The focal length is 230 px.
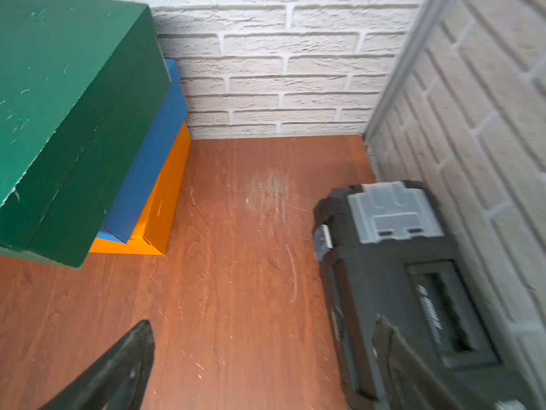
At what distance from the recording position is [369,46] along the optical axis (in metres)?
0.519

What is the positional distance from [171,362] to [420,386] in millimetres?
483

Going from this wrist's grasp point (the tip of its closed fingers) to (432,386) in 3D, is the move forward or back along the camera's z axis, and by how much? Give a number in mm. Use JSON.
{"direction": "back", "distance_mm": 29}

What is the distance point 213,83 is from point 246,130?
154 millimetres

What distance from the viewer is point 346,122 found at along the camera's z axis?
2.267 ft

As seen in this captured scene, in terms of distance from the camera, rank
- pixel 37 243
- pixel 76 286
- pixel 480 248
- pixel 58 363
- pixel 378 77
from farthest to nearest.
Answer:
pixel 378 77 → pixel 76 286 → pixel 58 363 → pixel 480 248 → pixel 37 243

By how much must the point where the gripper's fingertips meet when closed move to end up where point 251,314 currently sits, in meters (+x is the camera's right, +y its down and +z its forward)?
(-0.044, 0.157, 0.373)

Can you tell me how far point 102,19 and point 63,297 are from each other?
489mm

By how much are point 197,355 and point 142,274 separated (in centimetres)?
19.7

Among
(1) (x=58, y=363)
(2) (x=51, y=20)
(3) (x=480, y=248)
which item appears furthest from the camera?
(1) (x=58, y=363)

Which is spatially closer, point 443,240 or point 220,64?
point 443,240

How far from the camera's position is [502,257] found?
13.69 inches

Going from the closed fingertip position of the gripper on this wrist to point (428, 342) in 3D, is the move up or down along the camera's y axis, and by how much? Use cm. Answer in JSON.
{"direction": "down", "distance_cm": 11.8}

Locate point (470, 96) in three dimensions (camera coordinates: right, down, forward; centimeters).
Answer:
(33.1, -17.0, 39.0)

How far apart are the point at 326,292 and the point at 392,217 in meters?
0.173

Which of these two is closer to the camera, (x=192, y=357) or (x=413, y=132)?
(x=192, y=357)

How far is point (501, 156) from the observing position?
1.129 feet

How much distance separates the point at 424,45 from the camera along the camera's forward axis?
47.3cm

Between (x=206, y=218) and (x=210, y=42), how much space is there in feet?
1.192

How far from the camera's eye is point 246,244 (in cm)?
53.4

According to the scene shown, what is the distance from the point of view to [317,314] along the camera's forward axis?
1.558 feet

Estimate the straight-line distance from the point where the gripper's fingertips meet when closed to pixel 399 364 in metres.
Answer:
0.047

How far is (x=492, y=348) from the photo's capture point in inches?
12.19

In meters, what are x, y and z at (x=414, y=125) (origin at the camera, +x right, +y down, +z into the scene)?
(0.320, -0.168, 0.526)

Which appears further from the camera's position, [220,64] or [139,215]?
[220,64]

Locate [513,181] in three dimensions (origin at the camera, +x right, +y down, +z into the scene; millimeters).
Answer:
(339, -31, 330)

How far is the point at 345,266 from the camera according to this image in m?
0.351
